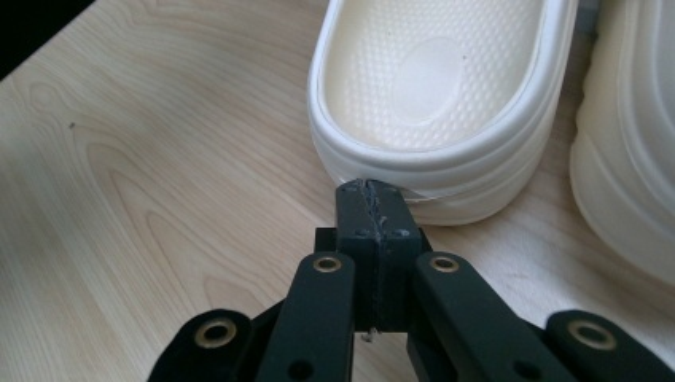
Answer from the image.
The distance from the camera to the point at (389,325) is 79 mm.
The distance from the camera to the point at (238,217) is 169 mm.
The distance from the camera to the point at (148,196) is 193 mm.
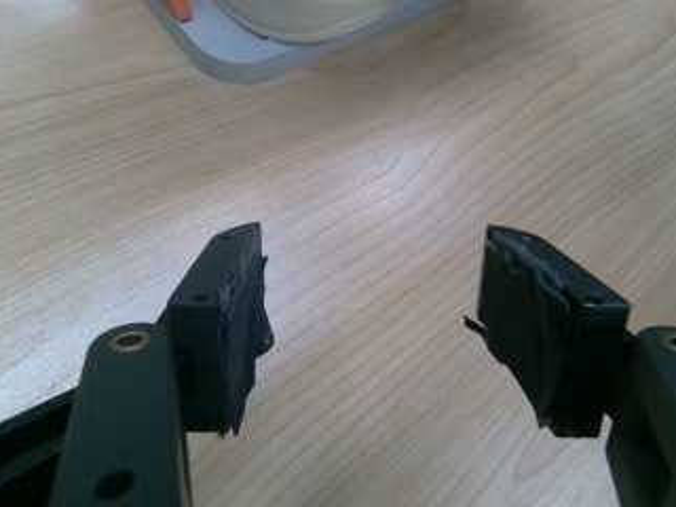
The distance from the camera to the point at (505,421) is 178 mm.
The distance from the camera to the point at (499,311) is 96 mm.
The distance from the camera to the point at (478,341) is 188 mm.
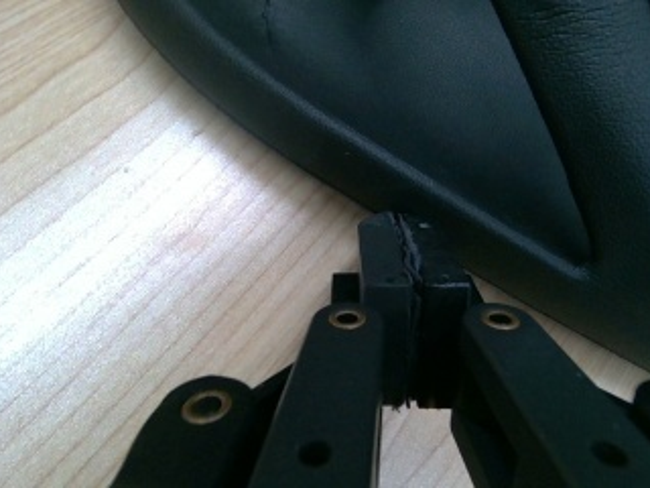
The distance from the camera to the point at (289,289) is 113 mm.
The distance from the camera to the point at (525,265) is 109 mm.
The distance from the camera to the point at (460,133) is 117 mm.
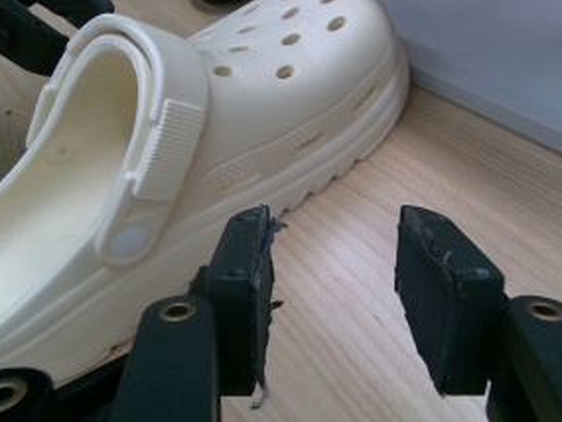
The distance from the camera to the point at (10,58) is 194 mm.
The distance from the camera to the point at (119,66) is 181 mm.
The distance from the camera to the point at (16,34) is 187 mm.
